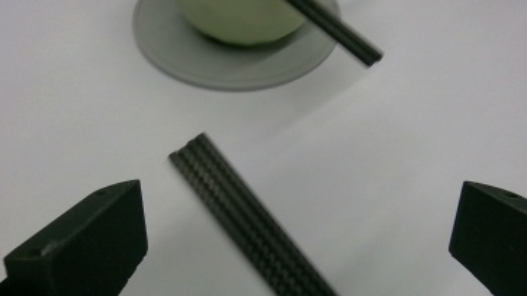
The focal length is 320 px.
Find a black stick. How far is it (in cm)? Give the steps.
Pixel: (267, 247)
Edge pixels: (252, 266), (288, 236)
Size in pixels = √((288 - 252)² + (266 - 236)²) = 47 px
Real size ≈ 2.3 cm
Depth = focal length · real size / size in pixels = 320 · 2.3 / 47 = 15.7 cm
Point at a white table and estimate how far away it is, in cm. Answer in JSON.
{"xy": [55, 119], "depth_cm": 19.4}
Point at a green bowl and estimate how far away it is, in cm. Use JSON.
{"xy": [243, 18], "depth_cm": 18.0}
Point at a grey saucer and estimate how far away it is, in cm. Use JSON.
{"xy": [180, 51], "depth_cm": 22.0}
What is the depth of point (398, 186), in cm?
18.0
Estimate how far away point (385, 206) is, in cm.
17.4
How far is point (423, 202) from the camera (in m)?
0.176
